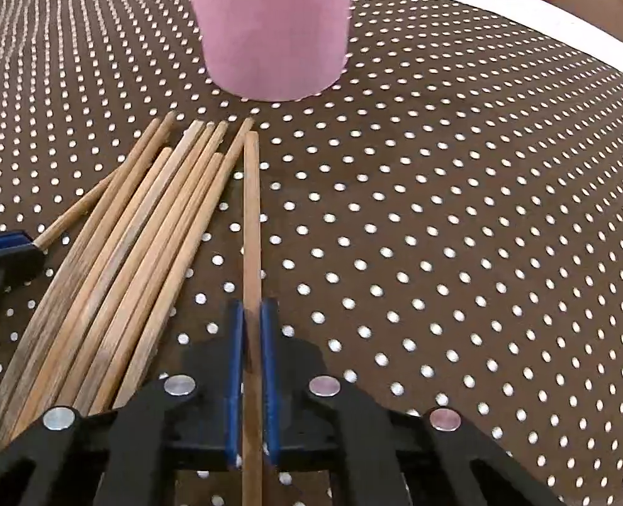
Estimate the distance from the camera to the point at 62,304. (in inches) Roughly is fine. -> approx. 5 in
Give me the direct distance from the point at 94,195 to the point at 540,218. (in inches) Roughly is fine. -> approx. 8 in
Work out how far the point at 21,367 is from the point at 180,208. (in inches) Roughly is fine. -> approx. 4 in
Of the point at 21,367 and the point at 540,218, which is a longer way from the camera? -> the point at 540,218
Estimate how far from the lens the point at 180,208 is. (in inches) Roughly is fine. -> approx. 6 in
